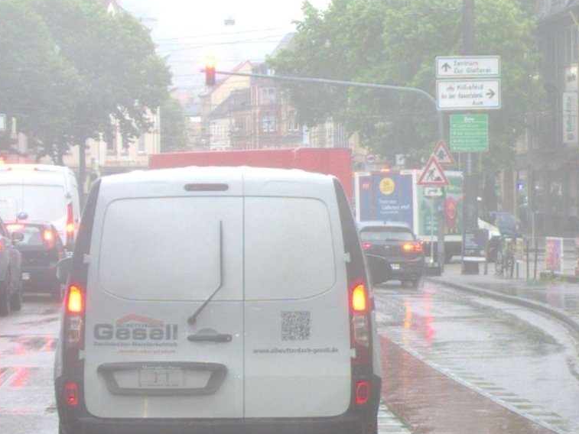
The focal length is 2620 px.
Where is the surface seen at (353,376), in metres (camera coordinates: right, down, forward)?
(0.33, 0.82, 13.49)

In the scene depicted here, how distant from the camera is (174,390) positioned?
1340 centimetres

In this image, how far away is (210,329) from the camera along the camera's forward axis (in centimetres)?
1342

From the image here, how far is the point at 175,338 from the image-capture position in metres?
13.4

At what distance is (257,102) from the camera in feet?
44.4

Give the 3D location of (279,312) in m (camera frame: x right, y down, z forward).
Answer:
(-0.05, 0.49, 13.49)

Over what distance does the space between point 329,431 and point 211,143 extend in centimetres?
159

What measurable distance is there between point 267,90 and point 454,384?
167 feet

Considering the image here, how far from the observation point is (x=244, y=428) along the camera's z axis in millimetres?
13469

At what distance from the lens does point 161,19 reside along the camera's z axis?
13475 mm

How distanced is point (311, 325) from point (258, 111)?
1134mm

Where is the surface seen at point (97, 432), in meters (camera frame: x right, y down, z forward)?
(-0.99, 1.10, 13.45)

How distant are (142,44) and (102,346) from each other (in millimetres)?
1559

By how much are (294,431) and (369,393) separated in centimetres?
43

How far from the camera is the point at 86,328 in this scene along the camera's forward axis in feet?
44.3

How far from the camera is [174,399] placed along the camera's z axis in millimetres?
13409

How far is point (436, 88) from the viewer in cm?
7188

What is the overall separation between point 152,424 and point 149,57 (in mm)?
1870
